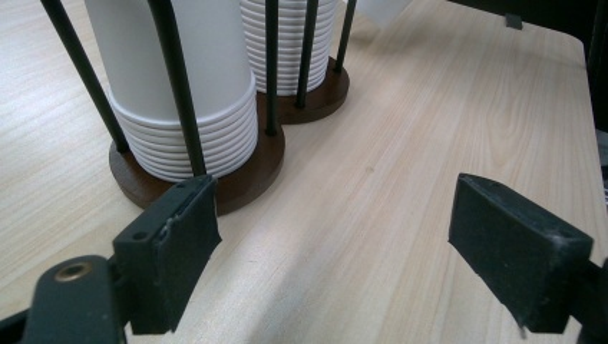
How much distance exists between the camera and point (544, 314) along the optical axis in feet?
0.210

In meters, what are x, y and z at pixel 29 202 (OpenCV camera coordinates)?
(-0.152, 0.017, 0.171)

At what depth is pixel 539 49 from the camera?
375mm

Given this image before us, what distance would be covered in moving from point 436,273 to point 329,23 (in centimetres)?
17.4

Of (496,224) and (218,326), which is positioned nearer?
(496,224)

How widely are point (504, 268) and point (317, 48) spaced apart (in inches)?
7.46

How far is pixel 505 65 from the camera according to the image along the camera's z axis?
341 mm

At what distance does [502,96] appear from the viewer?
29.5 cm

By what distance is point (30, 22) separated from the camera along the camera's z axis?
0.300 meters

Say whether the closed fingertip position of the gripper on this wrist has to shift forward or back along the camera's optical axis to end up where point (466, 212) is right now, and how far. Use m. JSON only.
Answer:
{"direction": "back", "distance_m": 0.027}

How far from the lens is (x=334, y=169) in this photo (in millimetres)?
210

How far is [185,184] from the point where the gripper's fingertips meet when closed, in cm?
5.0

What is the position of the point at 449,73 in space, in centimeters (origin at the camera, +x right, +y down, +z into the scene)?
(14.7, -10.0, 31.4)

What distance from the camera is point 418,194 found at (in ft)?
0.666

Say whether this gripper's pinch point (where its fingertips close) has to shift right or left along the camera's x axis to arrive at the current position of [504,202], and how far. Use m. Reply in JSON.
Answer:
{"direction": "right", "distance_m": 0.039}

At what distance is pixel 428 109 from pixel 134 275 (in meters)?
0.260

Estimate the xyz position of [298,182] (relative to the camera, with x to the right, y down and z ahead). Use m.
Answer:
(-0.004, 0.007, 0.199)

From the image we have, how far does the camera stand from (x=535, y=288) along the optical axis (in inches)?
2.53

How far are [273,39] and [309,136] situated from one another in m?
0.083

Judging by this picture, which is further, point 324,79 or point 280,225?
point 324,79

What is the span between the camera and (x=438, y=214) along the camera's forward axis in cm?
19.4

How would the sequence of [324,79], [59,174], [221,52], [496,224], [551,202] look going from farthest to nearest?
[324,79]
[551,202]
[59,174]
[221,52]
[496,224]

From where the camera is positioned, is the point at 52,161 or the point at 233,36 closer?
the point at 233,36

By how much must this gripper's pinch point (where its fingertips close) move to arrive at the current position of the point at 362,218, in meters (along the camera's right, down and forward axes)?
(0.025, 0.020, 0.072)

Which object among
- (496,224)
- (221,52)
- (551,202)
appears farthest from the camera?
(551,202)

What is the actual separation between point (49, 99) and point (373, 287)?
0.856ft

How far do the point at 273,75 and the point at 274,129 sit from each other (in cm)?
4.0
